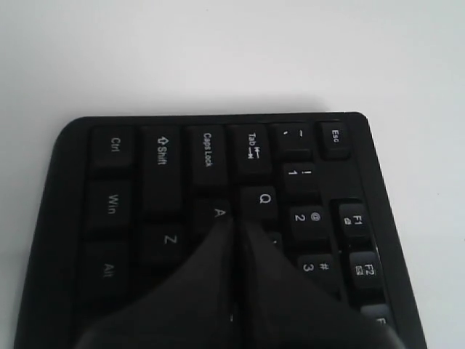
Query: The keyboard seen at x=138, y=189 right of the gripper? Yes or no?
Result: no
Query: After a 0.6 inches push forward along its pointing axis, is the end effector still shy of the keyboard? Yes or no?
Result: yes
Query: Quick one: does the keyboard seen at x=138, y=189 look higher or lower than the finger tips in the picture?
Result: In the picture, the keyboard seen at x=138, y=189 appears higher than the finger tips.
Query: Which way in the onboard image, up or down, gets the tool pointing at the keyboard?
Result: Up, in its own frame.
